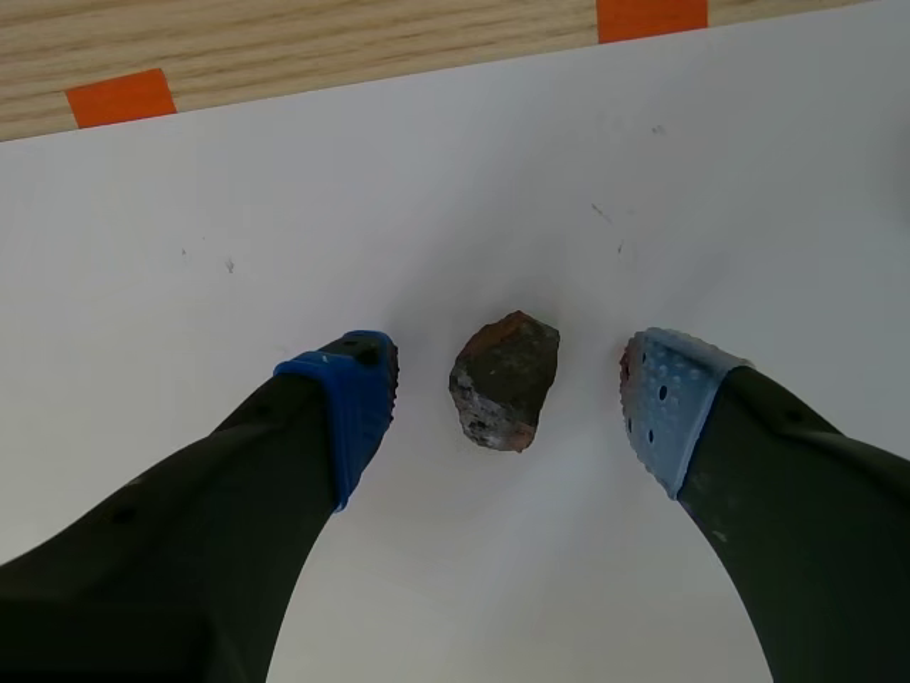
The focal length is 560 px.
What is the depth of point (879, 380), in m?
0.120
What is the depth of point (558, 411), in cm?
12.4
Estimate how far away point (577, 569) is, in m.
0.135
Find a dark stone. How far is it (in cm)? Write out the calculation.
Position in the image: (505, 380)
Opposite edges: (478, 445), (523, 313)
Apparent size = √((523 − 478)² + (445 − 313)²) = 139 px
Physical size ≈ 2.8 cm
Distance = focal length × physical size ÷ apparent size = 560 × 2.8 ÷ 139 = 11.3 cm
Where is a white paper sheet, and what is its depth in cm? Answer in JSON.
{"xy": [427, 187], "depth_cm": 11.1}
